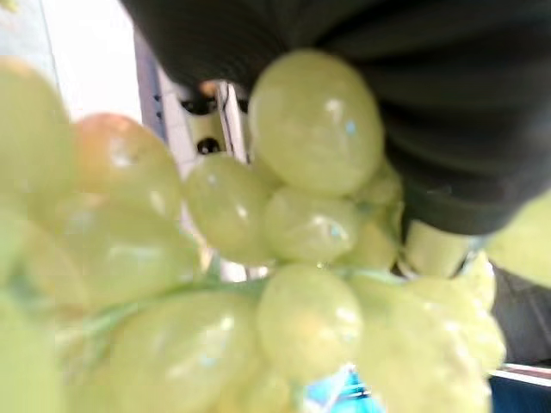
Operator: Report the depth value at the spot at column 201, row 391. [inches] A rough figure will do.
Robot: 2 inches
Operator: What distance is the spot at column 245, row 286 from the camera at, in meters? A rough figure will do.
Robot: 0.07 meters
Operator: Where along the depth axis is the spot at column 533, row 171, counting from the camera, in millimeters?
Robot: 50 millimeters
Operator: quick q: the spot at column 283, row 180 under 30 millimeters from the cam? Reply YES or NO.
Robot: NO
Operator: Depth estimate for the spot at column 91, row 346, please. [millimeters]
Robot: 58 millimeters
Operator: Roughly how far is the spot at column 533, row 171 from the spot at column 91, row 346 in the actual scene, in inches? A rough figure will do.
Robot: 4 inches
